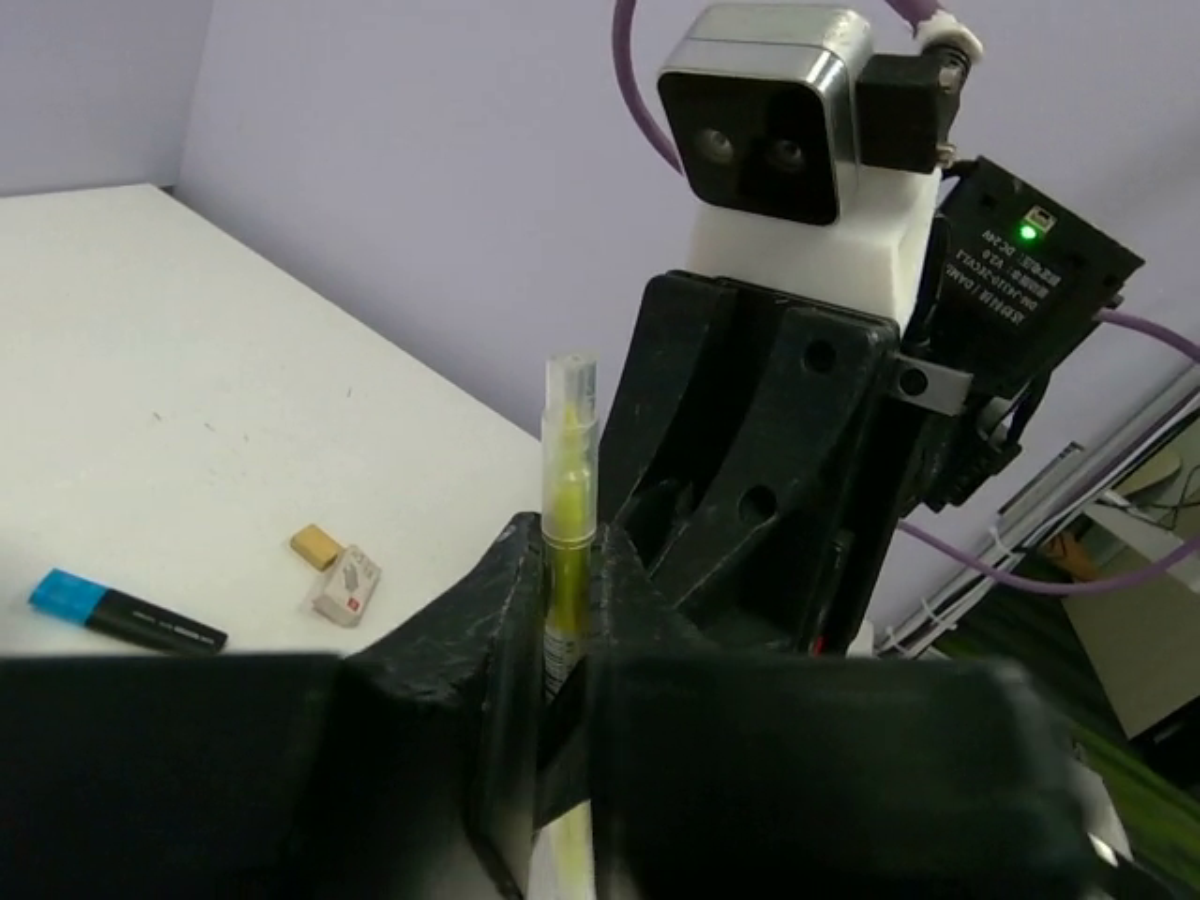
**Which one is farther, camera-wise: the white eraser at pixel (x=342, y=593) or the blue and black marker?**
the white eraser

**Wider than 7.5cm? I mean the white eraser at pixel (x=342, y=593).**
no

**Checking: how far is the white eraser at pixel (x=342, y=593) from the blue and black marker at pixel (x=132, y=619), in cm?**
12.6cm

